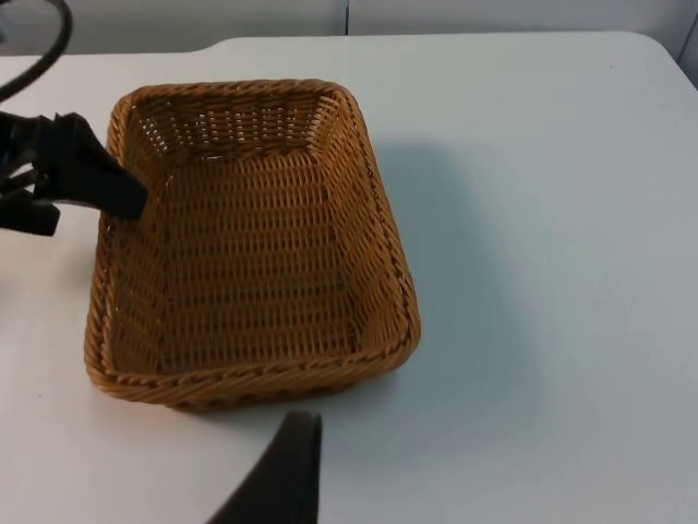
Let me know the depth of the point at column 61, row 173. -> 0.373 m
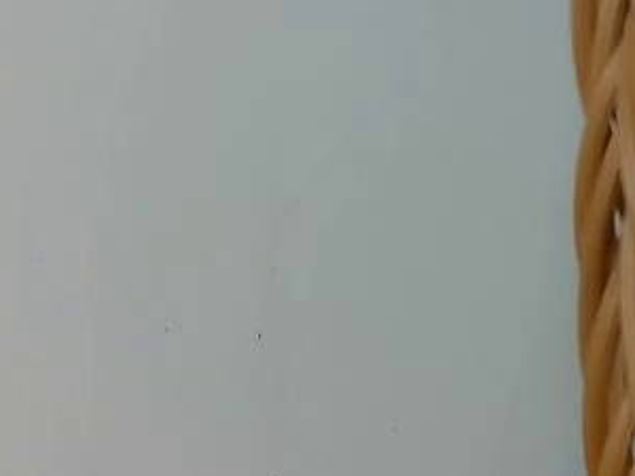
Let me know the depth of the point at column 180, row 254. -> 0.285 m
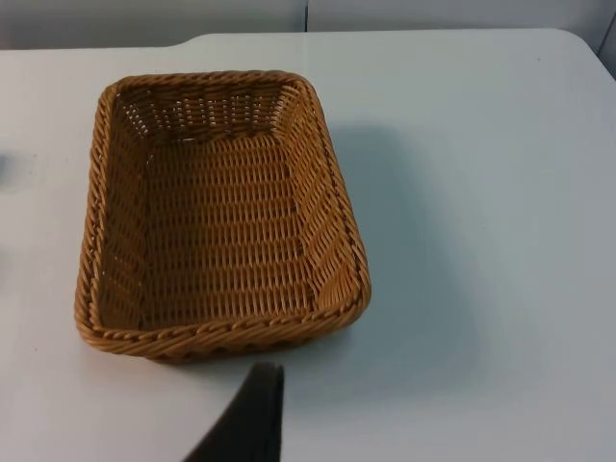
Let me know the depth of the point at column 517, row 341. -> 0.454 m
